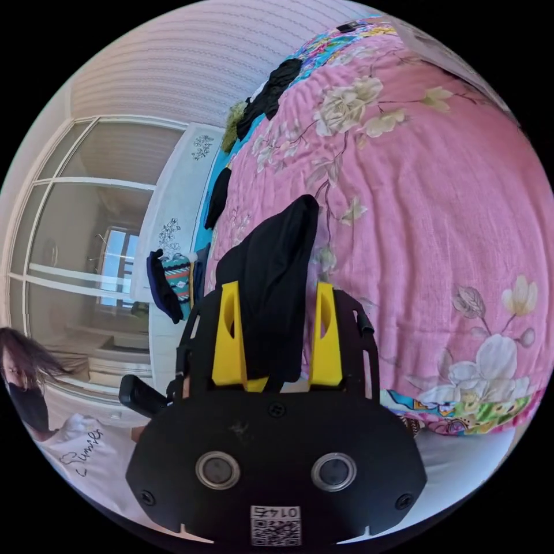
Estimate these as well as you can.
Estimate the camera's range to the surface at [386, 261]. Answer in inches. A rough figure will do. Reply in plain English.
From the viewpoint of this photo, the surface at [386, 261] is 5 inches away.
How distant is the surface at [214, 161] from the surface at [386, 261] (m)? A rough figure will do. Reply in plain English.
Taking depth into account, the surface at [386, 261] and the surface at [214, 161] are 1.93 metres apart.
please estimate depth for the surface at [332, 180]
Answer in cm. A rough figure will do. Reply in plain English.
Along the camera's viewing axis, the surface at [332, 180] is 20 centimetres out.
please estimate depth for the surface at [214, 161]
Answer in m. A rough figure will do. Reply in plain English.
The z-distance from the camera to the surface at [214, 161] is 1.35 metres.
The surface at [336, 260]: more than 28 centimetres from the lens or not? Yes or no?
No.
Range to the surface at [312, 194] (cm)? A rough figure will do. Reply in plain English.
In this image, the depth of the surface at [312, 194] is roughly 24 centimetres.
